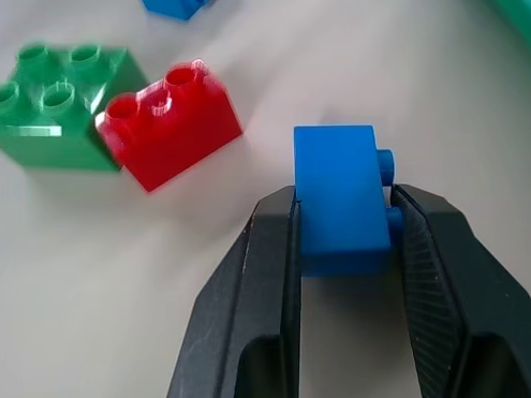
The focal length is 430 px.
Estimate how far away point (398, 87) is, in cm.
12.8
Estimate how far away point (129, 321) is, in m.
0.098
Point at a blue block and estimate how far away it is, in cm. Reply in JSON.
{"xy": [338, 195], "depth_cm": 9.2}
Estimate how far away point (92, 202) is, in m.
0.118
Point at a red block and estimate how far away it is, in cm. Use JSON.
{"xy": [171, 123], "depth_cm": 10.6}
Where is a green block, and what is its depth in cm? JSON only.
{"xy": [54, 103], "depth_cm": 11.0}
